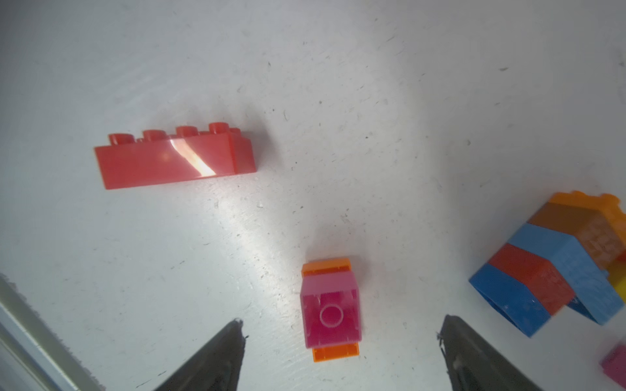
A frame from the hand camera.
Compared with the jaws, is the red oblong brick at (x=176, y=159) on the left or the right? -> left
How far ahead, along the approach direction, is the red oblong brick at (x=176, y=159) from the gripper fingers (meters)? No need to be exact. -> 0.04 m
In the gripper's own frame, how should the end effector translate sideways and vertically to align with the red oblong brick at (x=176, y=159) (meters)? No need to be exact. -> left 0.08 m; up 0.06 m
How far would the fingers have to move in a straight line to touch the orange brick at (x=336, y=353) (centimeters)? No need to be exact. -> 6 cm
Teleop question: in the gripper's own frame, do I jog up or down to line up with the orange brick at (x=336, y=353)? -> down
